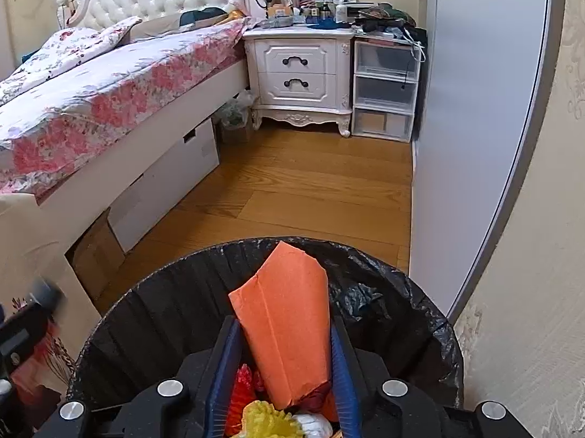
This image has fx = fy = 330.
how far apart the orange paper at [281, 309] and the black trash bin at [189, 289]
[A] 2.5 in
[B] 7.1 in
[C] 4.2 in
Answer: [B]
What is the distance between the camera and the orange paper at [281, 309]?
[A] 4.6 in
[B] 7.7 in
Answer: [A]
Would a 0.67 in slot accommodate the orange paper at [281, 309] widthwise?
[A] No
[B] Yes
Answer: [A]
What's the distance from my viewpoint to the black trash bin at [189, 289]?
[A] 10.9 in
[B] 23.7 in
[C] 5.0 in
Answer: [A]
